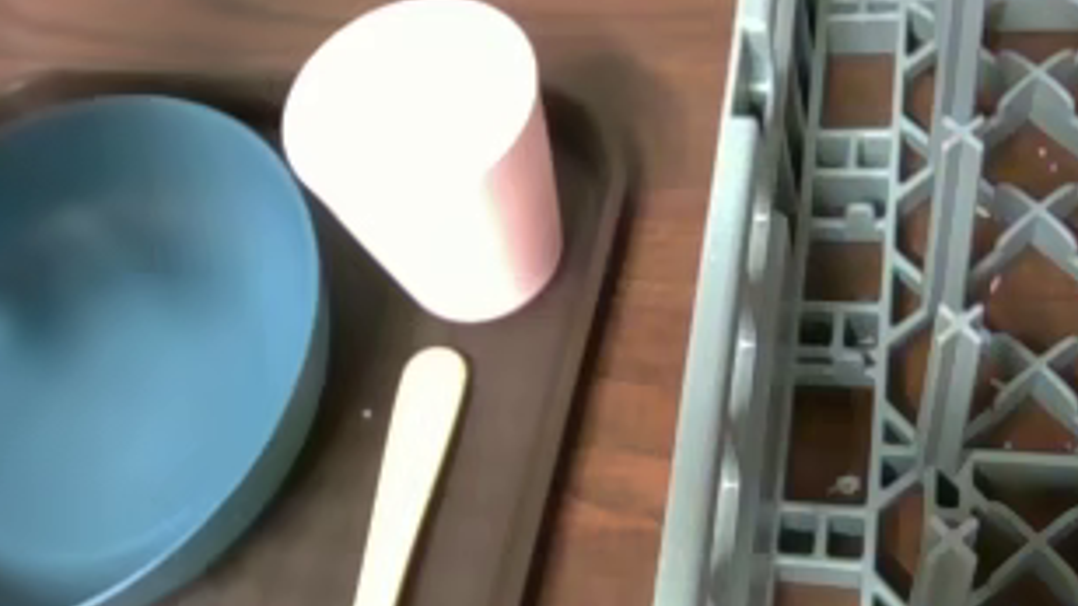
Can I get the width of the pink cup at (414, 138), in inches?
3.8 in
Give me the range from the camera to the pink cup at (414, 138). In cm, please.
33.2 cm
